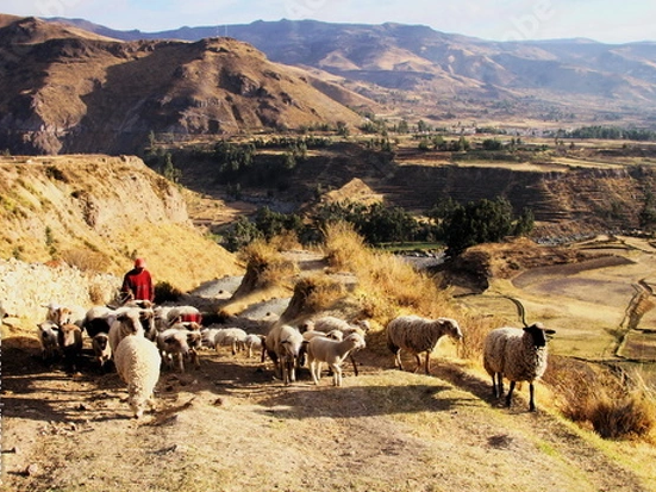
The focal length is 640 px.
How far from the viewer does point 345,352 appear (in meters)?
11.0

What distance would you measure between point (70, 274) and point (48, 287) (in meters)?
3.43

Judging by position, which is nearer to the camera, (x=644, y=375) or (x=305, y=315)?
(x=305, y=315)

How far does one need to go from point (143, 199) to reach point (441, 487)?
35836 millimetres

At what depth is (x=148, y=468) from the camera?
7.02 meters

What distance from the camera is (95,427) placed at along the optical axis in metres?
8.44

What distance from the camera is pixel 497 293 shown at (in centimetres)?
4602

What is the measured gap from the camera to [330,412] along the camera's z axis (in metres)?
9.87

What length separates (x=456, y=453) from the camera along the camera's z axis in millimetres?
8360

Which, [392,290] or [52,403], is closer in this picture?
[52,403]

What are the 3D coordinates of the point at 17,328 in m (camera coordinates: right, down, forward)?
(-6.43, 1.70, 13.26)

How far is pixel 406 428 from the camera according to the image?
936 centimetres

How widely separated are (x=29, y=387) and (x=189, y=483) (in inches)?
191

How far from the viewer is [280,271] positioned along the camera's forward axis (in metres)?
24.6

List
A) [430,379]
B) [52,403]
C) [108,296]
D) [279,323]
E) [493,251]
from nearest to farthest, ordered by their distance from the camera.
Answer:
[52,403] → [430,379] → [279,323] → [108,296] → [493,251]

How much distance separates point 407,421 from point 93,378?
5.50m

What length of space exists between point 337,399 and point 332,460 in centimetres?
251

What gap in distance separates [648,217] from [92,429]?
3205 inches

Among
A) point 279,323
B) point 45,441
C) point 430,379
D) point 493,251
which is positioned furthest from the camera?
point 493,251

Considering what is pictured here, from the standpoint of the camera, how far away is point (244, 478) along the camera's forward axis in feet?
22.9

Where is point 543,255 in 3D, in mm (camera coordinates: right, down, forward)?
(19086, 846, 56111)

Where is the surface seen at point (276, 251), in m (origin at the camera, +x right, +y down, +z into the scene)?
(-2.17, 0.25, 27.05)
